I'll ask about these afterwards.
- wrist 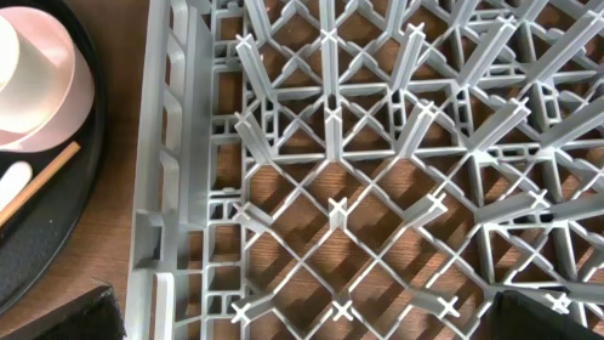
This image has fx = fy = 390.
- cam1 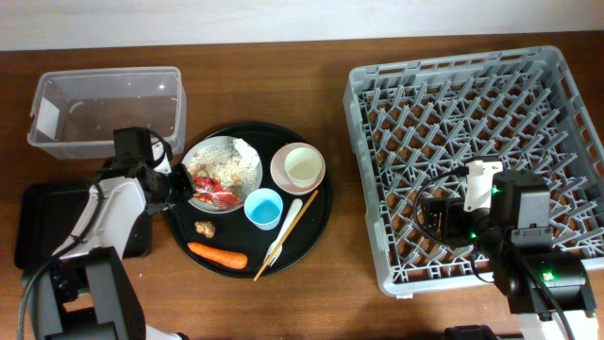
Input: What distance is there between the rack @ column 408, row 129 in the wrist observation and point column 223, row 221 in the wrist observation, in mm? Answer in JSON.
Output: {"answer_mm": 147}
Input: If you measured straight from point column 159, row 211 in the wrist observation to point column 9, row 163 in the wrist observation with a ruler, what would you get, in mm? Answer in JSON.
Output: {"answer_mm": 201}
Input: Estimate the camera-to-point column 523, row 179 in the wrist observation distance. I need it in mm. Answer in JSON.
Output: {"answer_mm": 275}
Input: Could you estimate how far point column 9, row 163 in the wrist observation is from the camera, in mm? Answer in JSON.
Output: {"answer_mm": 336}
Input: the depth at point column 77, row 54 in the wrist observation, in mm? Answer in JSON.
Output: {"answer_mm": 308}
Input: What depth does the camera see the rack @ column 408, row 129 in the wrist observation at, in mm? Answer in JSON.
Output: {"answer_mm": 250}
